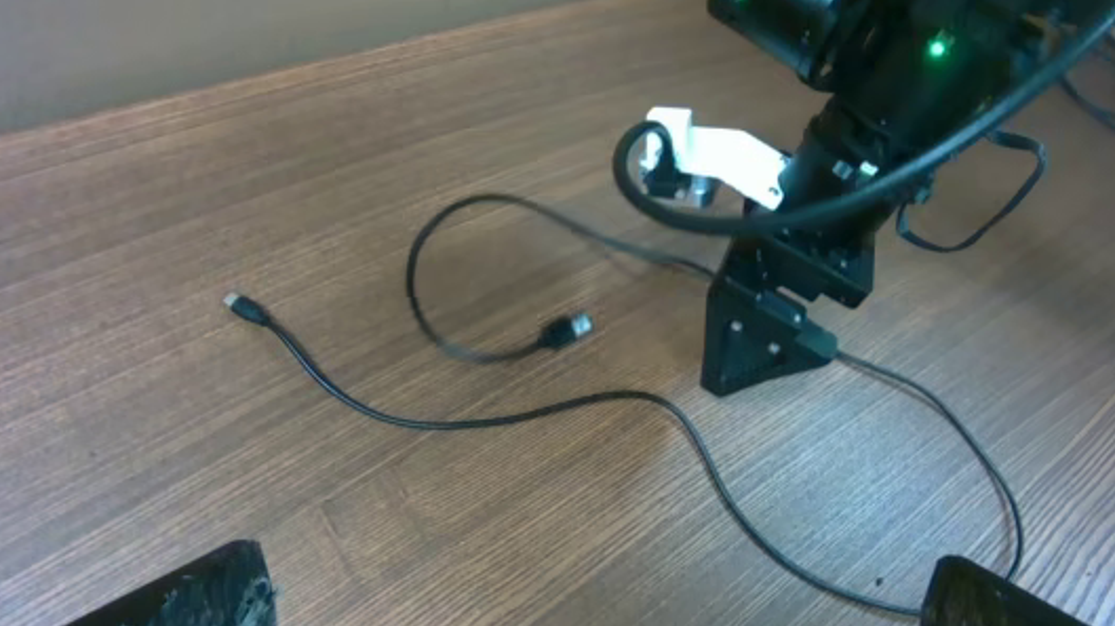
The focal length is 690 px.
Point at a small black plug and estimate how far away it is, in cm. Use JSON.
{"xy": [570, 327], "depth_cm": 41.0}
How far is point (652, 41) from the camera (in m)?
0.573
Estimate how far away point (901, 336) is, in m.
0.478
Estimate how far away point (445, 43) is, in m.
0.509
